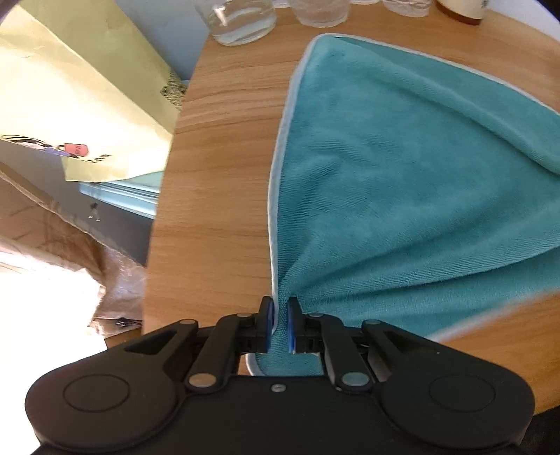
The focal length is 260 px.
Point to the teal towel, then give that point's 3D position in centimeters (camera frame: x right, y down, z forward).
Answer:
(402, 182), at (7.8, -3.5, 15.1)

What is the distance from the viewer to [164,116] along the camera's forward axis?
253mm

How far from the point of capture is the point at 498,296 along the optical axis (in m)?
0.126

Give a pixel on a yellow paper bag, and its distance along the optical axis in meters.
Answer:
(81, 91), 0.165 meters

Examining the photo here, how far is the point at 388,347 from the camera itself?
68 millimetres

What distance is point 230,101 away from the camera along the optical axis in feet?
0.722

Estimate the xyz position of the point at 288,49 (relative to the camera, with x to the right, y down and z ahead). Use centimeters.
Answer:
(0.9, -19.1, 21.5)

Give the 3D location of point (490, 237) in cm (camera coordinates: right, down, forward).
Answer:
(13.8, 0.0, 12.9)

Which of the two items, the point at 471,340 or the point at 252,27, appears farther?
the point at 252,27

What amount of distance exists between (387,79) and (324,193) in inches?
4.67

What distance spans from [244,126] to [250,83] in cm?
5.3

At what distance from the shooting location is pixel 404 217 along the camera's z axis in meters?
0.143

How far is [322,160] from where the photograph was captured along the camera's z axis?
160mm

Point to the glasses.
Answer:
[242,19]

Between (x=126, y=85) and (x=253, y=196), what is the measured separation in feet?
0.590

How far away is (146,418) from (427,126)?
0.715 feet

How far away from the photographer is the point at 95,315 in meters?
0.580

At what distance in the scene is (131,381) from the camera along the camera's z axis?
0.164ft

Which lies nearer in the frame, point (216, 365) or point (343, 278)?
point (216, 365)

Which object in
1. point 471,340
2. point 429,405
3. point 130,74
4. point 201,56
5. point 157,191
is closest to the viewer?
point 429,405
